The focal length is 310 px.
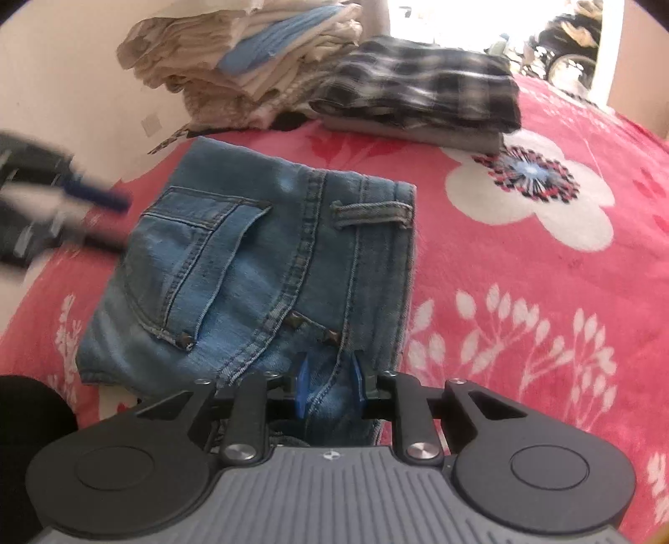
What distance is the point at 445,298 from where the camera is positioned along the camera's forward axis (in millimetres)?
204

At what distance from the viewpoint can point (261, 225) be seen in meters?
0.20

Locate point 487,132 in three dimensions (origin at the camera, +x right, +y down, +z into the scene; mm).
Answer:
(171, -170, 282)

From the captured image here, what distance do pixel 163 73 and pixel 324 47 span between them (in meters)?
0.23

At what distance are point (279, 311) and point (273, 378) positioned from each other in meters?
0.08

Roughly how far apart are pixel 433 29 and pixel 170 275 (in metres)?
2.36

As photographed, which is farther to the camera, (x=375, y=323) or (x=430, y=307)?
(x=430, y=307)

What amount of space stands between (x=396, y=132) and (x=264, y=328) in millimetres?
278

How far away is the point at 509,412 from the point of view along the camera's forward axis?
6.7cm

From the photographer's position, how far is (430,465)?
5.3 centimetres

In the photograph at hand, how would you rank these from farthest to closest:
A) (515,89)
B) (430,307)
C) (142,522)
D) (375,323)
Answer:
(515,89) → (430,307) → (375,323) → (142,522)

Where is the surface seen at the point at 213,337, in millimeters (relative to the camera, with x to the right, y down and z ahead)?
(-65, 27, 163)

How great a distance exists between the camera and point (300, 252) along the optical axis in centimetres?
18.5

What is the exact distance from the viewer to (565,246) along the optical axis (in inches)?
8.52

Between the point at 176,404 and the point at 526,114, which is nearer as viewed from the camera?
the point at 176,404

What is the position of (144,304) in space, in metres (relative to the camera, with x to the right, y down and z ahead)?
(-0.120, 0.010, 0.175)

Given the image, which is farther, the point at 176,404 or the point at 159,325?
the point at 159,325

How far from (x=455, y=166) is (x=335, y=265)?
0.20m

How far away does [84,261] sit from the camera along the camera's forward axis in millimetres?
288

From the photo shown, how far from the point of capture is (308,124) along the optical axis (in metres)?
0.38

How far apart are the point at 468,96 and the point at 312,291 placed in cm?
28.8

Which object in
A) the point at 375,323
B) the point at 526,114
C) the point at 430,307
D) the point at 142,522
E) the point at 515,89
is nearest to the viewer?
the point at 142,522

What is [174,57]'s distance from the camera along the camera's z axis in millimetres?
269
